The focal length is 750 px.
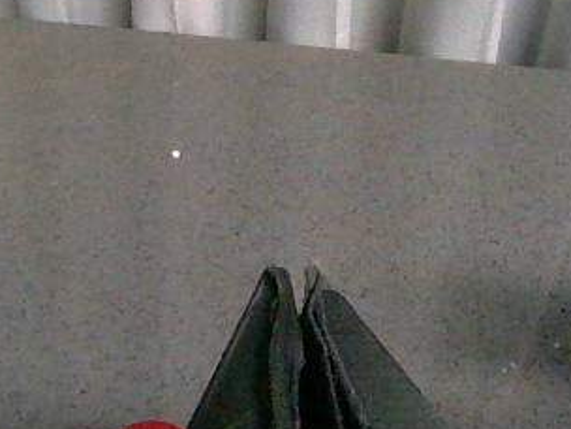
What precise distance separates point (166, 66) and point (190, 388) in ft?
1.21

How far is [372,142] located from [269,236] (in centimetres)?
14.7

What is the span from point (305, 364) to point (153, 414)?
30.9 cm

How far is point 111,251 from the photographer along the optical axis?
468 mm

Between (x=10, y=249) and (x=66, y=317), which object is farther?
(x=10, y=249)

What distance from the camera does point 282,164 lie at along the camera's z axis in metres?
0.56

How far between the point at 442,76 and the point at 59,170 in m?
0.36

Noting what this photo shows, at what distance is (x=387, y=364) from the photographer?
0.274 ft

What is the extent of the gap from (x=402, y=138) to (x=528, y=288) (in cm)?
17.7

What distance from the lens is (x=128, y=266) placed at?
45.8cm

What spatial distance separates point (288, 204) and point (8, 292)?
0.19m

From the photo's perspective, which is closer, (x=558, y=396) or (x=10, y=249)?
(x=558, y=396)

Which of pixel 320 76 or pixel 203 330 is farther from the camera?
pixel 320 76

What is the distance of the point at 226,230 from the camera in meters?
0.49

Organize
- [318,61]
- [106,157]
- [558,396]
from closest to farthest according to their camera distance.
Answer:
1. [558,396]
2. [106,157]
3. [318,61]

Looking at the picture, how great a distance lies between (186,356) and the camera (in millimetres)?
406

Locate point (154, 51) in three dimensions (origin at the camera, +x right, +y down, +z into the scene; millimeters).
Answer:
(-125, -156, 702)

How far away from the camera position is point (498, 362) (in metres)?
0.41

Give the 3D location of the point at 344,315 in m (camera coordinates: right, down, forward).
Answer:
(0.007, 0.012, 0.092)

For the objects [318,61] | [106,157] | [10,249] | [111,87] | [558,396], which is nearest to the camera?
[558,396]

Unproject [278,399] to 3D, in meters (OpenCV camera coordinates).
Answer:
(-0.001, 0.018, 0.076)

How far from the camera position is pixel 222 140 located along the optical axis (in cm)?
57.9

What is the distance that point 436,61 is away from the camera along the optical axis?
72.0 cm
